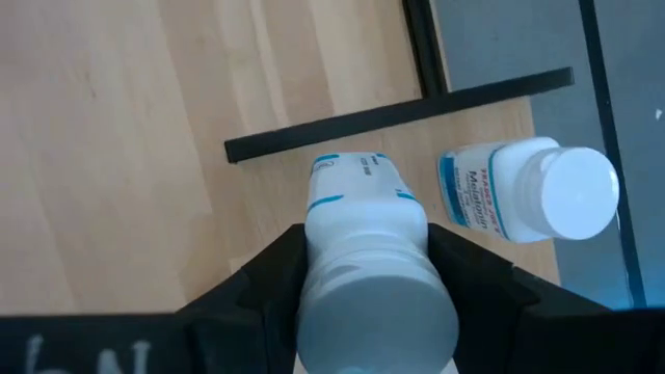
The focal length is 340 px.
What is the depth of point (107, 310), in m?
0.316
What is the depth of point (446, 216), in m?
0.219
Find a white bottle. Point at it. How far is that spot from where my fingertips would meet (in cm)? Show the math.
Where the fingertips would meet: at (365, 243), depth ≈ 10.9 cm
White bottle: at (530, 190), depth ≈ 14.3 cm
Ahead = object depth - fingertip depth = 14.3 - 10.9 = 3.4 cm
Right of the fingertips ≈ 7.4 cm
Down from the fingertips ≈ -1.7 cm
Distance = √(ahead² + right² + down²) = √(3.4² + 7.4² + (-1.7)²) = 8.3 cm
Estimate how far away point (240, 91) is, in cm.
33.0
